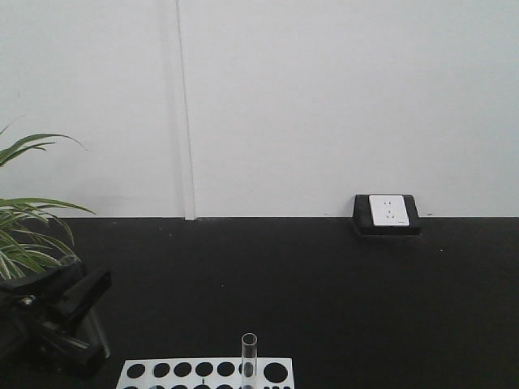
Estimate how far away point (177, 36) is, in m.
0.874
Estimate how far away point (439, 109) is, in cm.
95.4
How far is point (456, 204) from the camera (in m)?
1.057
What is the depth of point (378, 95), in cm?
93.9
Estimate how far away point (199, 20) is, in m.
0.868
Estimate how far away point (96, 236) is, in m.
0.997
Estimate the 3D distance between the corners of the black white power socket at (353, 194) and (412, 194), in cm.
15.8
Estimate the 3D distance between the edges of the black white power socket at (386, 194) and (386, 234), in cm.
10.4
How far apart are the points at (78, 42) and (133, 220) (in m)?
0.445
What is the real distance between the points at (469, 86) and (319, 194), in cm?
43.1
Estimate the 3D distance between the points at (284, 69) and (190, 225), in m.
0.451
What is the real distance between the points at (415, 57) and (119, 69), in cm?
67.5
